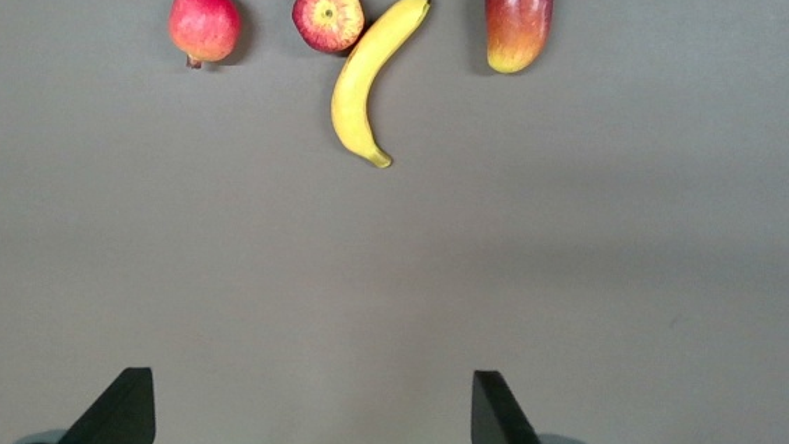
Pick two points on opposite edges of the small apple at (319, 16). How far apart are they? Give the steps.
True span ≈ 7.3 cm
Edges: (292, 16), (363, 16)
Span in pixels = 363 - 292 = 71 px
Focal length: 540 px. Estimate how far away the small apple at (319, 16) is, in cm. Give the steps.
Depth = focal length * true span / span in pixels = 540 * 7.3 / 71 = 55.5 cm
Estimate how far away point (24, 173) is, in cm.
68.5
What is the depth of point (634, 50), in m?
0.581
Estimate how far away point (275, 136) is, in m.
0.642
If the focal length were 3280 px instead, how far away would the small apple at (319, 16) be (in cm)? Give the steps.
Depth = focal length * true span / span in pixels = 3280 * 7.3 / 71 = 337.2 cm
